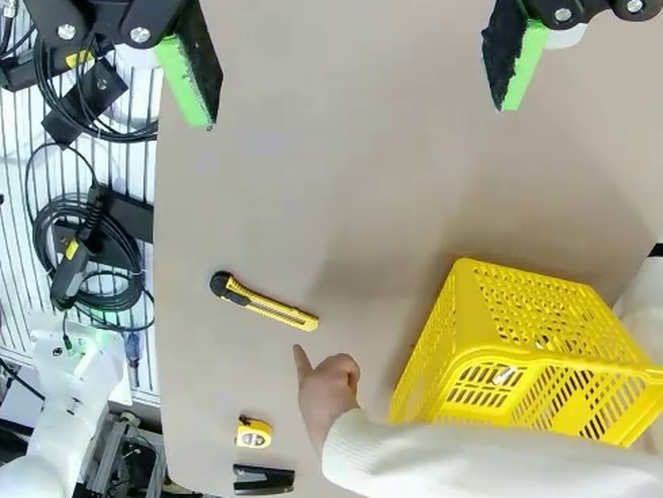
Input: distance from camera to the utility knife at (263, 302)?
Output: Roughly 59.7 cm
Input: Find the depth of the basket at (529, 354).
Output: Roughly 37.6 cm
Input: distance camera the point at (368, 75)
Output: Roughly 43.6 cm
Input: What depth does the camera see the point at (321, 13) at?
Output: Roughly 40.6 cm
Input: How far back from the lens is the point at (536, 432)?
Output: Roughly 37.3 cm
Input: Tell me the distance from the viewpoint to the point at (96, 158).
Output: Roughly 66.6 cm
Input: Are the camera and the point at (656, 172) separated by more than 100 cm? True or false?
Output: False
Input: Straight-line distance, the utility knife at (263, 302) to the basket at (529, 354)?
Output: Roughly 33.3 cm
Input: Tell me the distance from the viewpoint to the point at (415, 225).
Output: Roughly 52.7 cm
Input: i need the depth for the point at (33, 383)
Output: Roughly 193.7 cm
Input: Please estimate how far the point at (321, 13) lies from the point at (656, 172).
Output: Roughly 39.8 cm
